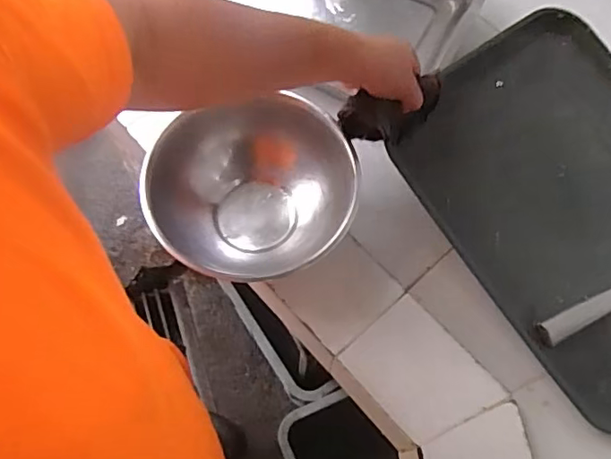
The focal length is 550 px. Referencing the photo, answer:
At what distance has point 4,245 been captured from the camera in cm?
21.8

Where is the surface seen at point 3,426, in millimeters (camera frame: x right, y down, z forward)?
(-121, 79, 216)

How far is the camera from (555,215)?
63.0 cm

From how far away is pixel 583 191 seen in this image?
63.4 cm

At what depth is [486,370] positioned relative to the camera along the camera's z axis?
0.613 m

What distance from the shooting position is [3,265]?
217 millimetres

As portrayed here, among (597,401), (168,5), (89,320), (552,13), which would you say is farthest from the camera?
(552,13)

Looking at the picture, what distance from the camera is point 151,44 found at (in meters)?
0.417

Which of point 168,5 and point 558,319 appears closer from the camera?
point 168,5

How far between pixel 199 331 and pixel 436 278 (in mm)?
955

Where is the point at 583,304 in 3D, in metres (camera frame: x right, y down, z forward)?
(0.319, 0.086, 0.630)

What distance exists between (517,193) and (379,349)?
23.5 centimetres

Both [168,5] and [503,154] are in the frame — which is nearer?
[168,5]

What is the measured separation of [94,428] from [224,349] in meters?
1.238

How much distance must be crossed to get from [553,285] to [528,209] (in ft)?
0.302

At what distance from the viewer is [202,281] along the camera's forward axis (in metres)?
1.507

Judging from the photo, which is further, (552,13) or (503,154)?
(552,13)

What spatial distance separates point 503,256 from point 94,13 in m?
0.492

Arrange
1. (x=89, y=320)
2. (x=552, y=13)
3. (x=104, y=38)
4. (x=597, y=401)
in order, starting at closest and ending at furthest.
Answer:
(x=89, y=320) < (x=104, y=38) < (x=597, y=401) < (x=552, y=13)

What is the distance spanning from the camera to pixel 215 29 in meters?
0.445

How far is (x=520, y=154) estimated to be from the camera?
1.999 feet

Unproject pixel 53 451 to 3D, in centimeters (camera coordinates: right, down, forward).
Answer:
(-11.0, 9.7, 23.6)

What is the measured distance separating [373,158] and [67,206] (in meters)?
0.498
